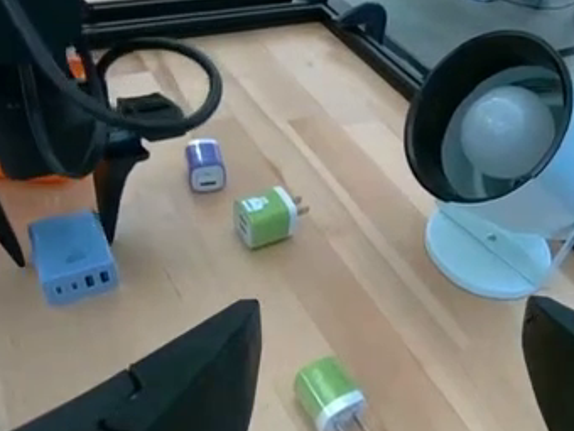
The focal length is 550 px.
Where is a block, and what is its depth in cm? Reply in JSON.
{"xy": [70, 247], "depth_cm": 36.1}
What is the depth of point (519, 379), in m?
0.373
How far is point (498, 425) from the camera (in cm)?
34.6
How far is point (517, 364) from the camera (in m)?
0.381
